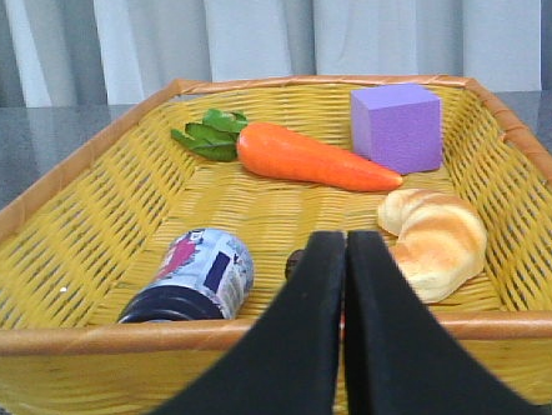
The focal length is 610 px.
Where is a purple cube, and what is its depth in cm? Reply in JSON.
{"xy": [396, 133], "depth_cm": 48.1}
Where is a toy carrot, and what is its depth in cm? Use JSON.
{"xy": [269, 149], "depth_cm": 48.2}
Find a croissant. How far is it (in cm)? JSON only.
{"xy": [438, 249], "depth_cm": 32.0}
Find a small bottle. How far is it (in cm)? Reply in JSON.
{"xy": [202, 280], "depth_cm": 27.1}
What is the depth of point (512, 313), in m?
0.21
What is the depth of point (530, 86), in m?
0.76
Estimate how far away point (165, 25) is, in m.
0.77
